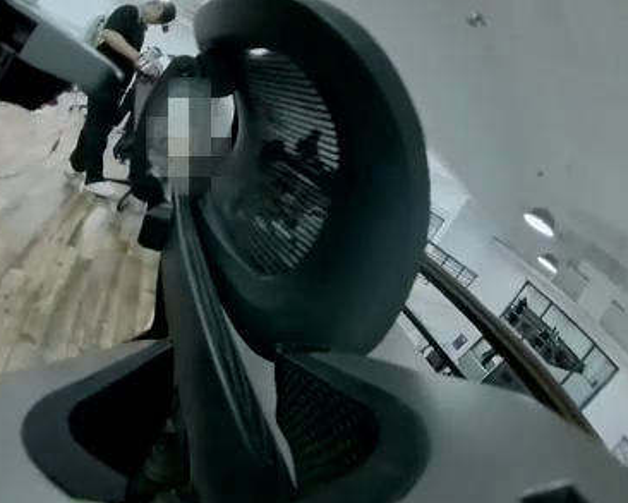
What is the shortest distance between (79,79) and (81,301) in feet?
4.177

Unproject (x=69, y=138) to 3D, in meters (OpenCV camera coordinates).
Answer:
(-2.685, -1.261, 1.853)

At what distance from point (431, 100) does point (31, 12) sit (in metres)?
3.569

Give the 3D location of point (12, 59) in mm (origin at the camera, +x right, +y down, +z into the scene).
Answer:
(-179, -121, 60)

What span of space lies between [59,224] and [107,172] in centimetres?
102.6

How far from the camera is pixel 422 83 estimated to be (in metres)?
2.644

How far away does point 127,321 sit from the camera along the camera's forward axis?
1027 mm

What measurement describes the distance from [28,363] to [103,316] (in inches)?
16.43

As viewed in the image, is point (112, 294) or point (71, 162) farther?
point (71, 162)

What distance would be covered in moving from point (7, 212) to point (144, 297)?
1039 millimetres

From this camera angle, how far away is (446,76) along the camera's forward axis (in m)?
2.633

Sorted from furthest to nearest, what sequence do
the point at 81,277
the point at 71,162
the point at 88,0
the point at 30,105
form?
the point at 88,0
the point at 71,162
the point at 81,277
the point at 30,105

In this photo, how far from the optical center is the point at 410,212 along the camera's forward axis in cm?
9.4

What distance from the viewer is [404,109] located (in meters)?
0.087

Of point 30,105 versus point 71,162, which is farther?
point 71,162

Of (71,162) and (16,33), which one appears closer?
(16,33)

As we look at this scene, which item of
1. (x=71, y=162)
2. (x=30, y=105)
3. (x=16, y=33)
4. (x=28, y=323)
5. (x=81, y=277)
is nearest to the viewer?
(x=16, y=33)

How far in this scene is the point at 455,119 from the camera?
3087 mm

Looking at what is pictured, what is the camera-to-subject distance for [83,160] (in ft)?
4.993

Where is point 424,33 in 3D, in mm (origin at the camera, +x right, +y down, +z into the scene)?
(1336, -2154, 2227)

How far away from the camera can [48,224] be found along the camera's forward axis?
1011mm

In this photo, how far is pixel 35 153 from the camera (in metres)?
1.292

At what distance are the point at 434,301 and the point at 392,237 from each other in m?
5.868
